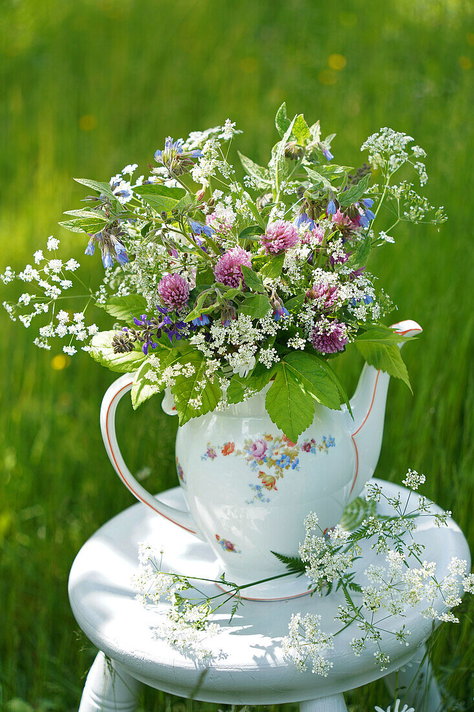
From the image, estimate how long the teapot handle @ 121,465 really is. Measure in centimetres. 13.3
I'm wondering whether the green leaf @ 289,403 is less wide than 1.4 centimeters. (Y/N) N
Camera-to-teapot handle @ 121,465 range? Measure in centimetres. 77.2
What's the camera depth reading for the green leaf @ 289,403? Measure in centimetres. 67.6
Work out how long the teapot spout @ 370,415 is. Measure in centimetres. 14.3
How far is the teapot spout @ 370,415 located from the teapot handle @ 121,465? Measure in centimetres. 19.9
